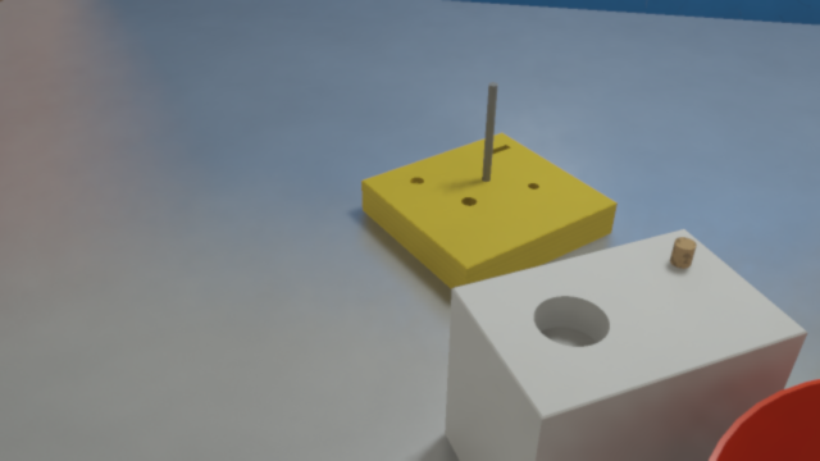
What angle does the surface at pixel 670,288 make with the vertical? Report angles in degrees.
90
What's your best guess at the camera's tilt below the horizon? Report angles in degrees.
35
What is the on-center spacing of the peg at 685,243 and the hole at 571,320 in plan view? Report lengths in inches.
2
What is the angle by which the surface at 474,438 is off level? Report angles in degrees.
90
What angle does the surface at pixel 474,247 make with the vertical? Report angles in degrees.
90
